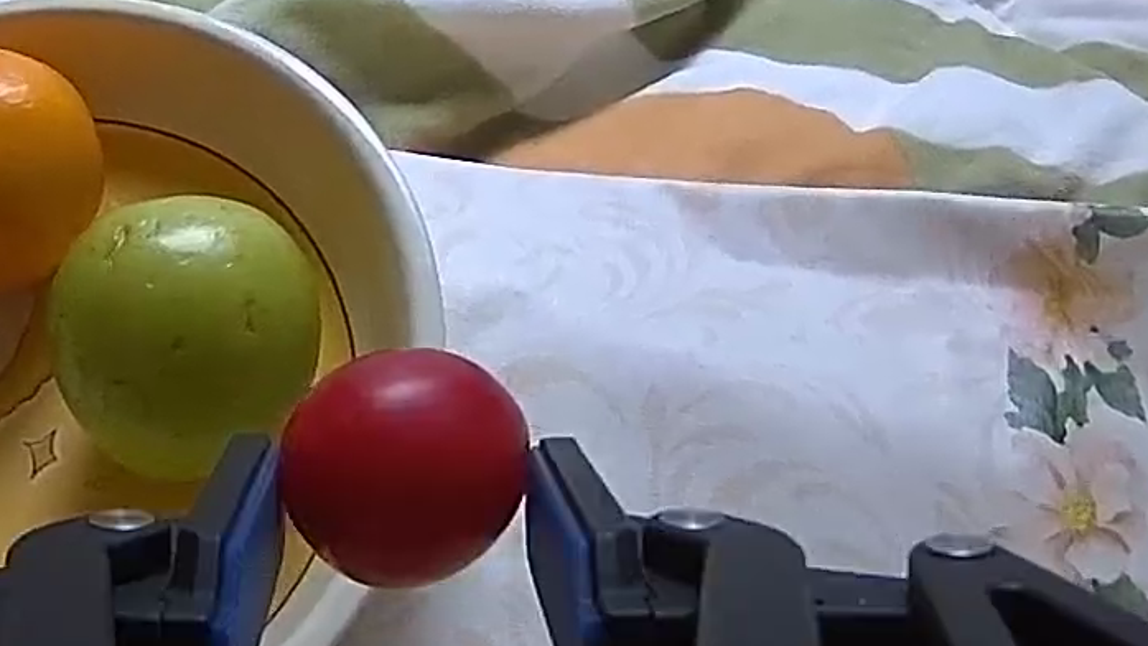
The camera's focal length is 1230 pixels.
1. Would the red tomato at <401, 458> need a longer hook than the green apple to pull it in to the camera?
no
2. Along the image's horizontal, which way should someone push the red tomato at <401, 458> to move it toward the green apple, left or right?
left
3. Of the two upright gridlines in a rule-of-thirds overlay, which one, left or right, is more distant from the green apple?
right
